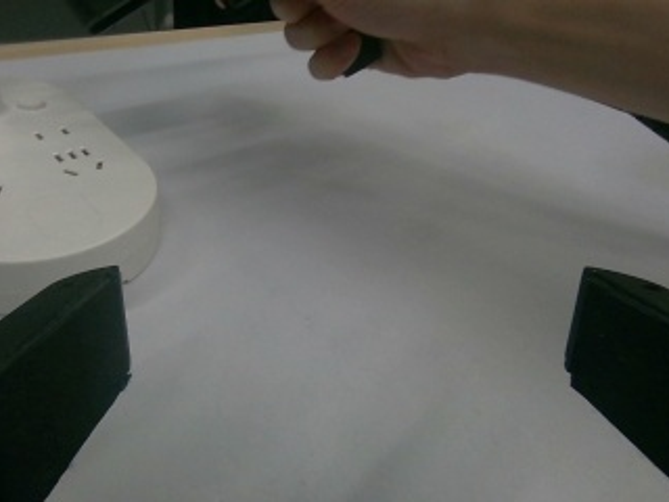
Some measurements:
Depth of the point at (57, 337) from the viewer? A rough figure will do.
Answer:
around 7 cm
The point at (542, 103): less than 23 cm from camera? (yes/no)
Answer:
no
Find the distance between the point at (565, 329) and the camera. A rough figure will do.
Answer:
around 24 cm
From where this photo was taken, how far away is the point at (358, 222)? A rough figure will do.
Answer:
around 27 cm
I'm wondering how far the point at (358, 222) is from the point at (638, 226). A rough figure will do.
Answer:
around 21 cm
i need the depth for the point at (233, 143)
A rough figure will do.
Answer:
around 31 cm
